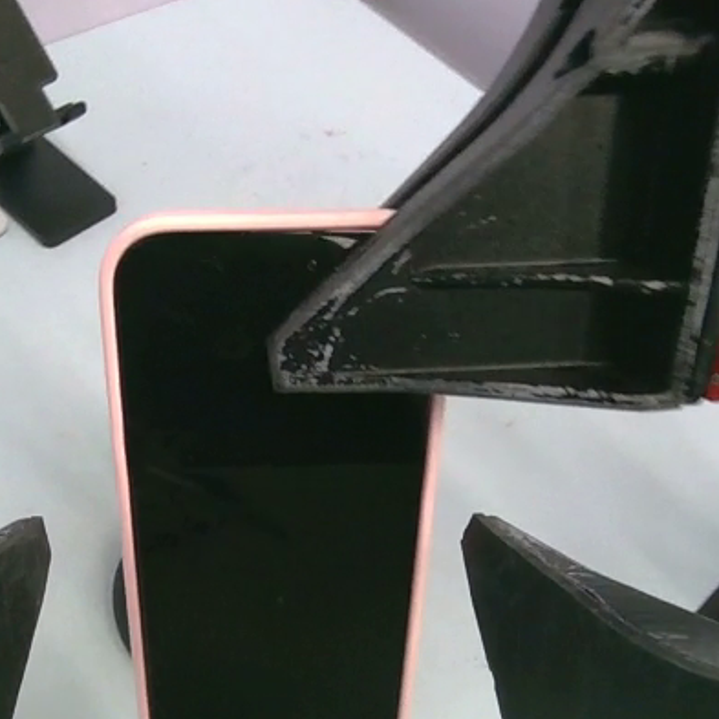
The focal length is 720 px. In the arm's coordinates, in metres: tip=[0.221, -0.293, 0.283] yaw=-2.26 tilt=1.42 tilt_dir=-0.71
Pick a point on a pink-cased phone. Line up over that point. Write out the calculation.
Pink-cased phone: at (182, 222)
Spot straight below the gripper: (246, 564)
Offset right in the image ~ -0.018 m
Offset up in the image ~ 0.050 m
Image right, in the arm's axes = (cos(yaw), sin(yaw)) = (cos(-2.26), sin(-2.26)) = (-0.636, -0.772)
Image up, in the arm's axes = (-sin(yaw), cos(yaw)) = (0.772, -0.636)
Move = offset right * image right + offset up * image up = -0.018 * (-0.636, -0.772) + 0.050 * (0.772, -0.636) = (0.050, -0.018) m
Goal = tip + move = (0.221, -0.293) + (0.050, -0.018) = (0.271, -0.311) m
Length of the move = sqrt(0.050**2 + (-0.018)**2) = 0.053 m
Lined up before the move (within 0.02 m)? 0.053 >= 0.02, so no
